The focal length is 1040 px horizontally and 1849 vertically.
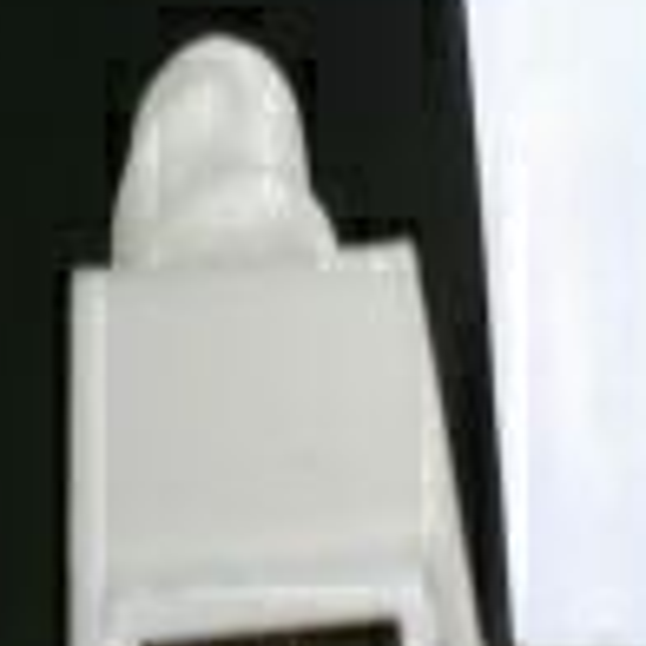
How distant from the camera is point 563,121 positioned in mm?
219

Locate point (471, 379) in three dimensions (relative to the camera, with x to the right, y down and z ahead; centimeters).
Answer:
(2.8, 0.6, 19.9)

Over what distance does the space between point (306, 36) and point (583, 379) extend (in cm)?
7.0

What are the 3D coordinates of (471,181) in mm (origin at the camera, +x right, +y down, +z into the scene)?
(29, -16, 213)

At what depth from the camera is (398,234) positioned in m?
0.21

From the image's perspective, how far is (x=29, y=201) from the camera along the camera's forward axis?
207 mm

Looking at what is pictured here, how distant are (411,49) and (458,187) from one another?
0.87 inches

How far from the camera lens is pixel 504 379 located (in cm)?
19.8

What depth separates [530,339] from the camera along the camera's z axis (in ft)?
0.66

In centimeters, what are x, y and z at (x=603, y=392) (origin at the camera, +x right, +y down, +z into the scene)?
(5.1, 0.7, 19.8)

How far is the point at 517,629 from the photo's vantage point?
0.18 metres

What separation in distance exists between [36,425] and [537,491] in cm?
9.2

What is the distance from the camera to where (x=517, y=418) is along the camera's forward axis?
0.20m

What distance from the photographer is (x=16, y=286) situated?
0.20 meters

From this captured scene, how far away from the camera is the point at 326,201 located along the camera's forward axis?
8.26 inches

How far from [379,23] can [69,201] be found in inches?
2.73
